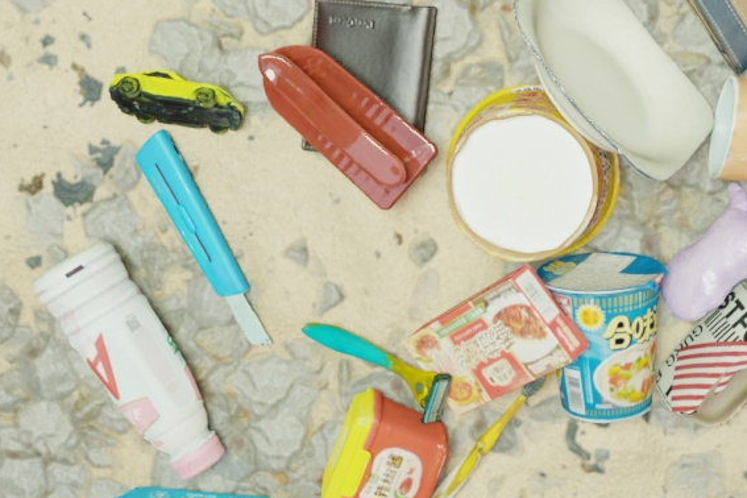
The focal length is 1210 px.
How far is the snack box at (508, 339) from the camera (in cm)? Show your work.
Edge pixels: (425, 368), (552, 292)
Actual size parallel to the image plane: about 11.1 cm
Size in the image = sqrt((552 - 425)^2 + (368 - 292)^2) = 148 px
Distance from the camera = focal length * actual size / size in the image = 1210 * 11.1 / 148 = 90.8 cm
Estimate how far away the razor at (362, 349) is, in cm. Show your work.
Edge pixels: (302, 331), (447, 394)
Actual size parallel to the image plane: about 12.5 cm
Size in the image = sqrt((447 - 302)^2 + (394 - 331)^2) = 158 px
Distance from the camera = focal length * actual size / size in the image = 1210 * 12.5 / 158 = 95.7 cm
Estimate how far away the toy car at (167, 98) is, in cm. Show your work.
Edge pixels: (107, 90), (243, 108)
Actual size parallel to the image plane: about 10.7 cm
Size in the image = sqrt((243 - 107)^2 + (108 - 90)^2) = 137 px
Distance from the camera = focal length * actual size / size in the image = 1210 * 10.7 / 137 = 94.5 cm
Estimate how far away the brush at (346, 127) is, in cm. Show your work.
Edge pixels: (261, 54), (409, 186)
Actual size parallel to the image plane: about 14.8 cm
Size in the image = sqrt((409 - 261)^2 + (186 - 54)^2) = 198 px
Distance from the camera = focal length * actual size / size in the image = 1210 * 14.8 / 198 = 90.4 cm
